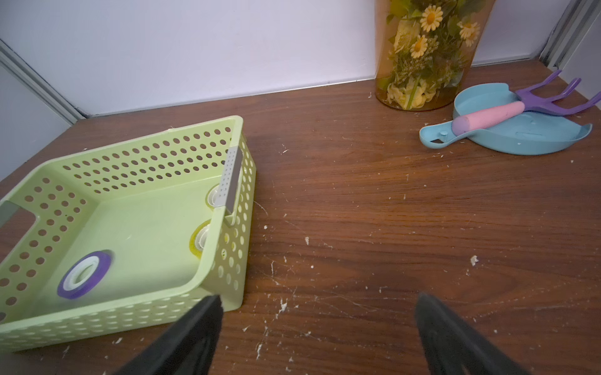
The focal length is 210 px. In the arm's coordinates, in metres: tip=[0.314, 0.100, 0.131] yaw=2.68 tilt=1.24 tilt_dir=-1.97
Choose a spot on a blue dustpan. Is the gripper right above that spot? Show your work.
Blue dustpan: at (526, 130)
Where the gripper would land: (344, 354)
Error right in the image ≈ 0.270 m
Error up in the image ≈ 0.223 m
Image right, in the arm's axes = (cos(yaw), sin(yaw)) = (cos(2.68), sin(2.68)) = (-0.895, 0.445)
Image up, in the arm's axes = (-sin(yaw), cos(yaw)) = (-0.445, -0.895)
Move = error right × image right + error up × image up = 0.270 × (-0.895, 0.445) + 0.223 × (-0.445, -0.895) = (-0.341, -0.079) m
New position = tip + move = (0.314, 0.100) + (-0.341, -0.079) = (-0.027, 0.021) m
Length of the move = √((-0.341)² + (-0.079)²) = 0.350 m
Lined up (within 0.02 m)? 0.350 ≥ 0.02, so no
